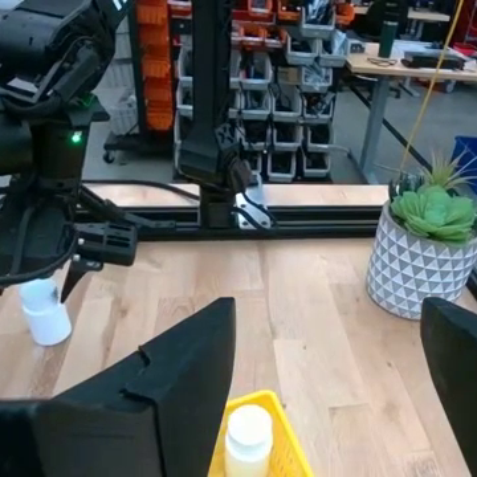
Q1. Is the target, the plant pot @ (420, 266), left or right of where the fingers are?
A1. Right.

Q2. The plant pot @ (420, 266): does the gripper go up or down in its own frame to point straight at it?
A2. Down.

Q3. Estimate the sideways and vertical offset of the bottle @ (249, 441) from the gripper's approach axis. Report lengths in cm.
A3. Left by 3.9 centimeters / down by 20.2 centimeters.

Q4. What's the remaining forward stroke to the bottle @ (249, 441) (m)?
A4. 0.156 meters.

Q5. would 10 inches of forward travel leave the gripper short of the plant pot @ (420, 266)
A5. Yes.

